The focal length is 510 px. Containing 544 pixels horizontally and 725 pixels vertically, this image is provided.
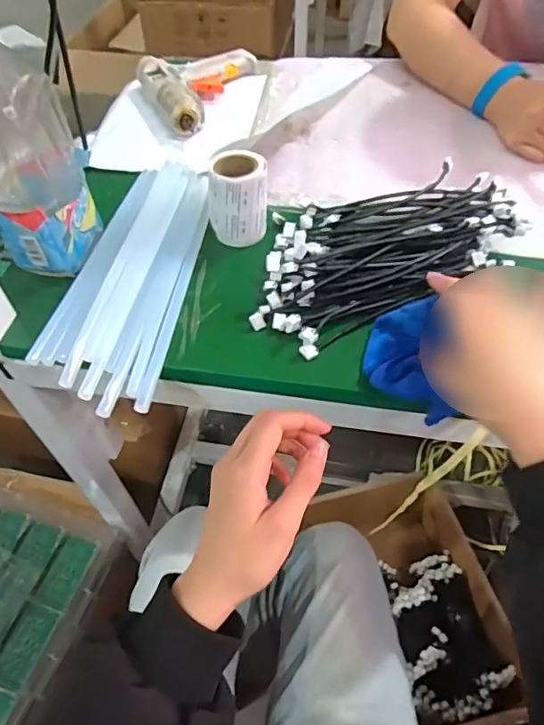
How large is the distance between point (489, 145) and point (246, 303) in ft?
1.179

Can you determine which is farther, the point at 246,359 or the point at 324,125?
the point at 324,125

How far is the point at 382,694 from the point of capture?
457 mm

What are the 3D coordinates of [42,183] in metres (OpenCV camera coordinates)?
(-0.207, -0.160, 0.460)

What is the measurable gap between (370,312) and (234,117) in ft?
1.345

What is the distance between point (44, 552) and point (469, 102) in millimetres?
908

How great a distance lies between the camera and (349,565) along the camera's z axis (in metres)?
0.553

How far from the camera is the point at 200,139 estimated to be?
0.679 metres

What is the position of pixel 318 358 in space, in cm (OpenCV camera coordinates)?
(4.0, -0.3, 44.3)

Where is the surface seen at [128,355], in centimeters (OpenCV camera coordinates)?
(-12.5, -0.5, 43.8)

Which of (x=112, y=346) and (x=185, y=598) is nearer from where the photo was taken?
(x=185, y=598)

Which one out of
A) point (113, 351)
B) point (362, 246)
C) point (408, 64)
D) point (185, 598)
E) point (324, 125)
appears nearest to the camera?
point (185, 598)

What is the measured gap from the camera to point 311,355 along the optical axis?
1.440 feet

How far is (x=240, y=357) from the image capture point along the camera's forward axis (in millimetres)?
448

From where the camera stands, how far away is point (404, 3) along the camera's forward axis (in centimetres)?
71.3

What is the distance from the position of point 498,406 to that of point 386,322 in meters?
0.138

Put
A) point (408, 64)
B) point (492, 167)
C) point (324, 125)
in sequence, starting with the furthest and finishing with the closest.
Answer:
point (408, 64) → point (324, 125) → point (492, 167)

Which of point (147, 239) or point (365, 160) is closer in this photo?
point (147, 239)

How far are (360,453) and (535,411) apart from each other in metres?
0.943

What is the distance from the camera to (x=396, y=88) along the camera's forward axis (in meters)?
0.710

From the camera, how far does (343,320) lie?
0.463 m

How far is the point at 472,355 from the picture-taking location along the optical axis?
1.144ft

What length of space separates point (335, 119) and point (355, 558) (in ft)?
1.764
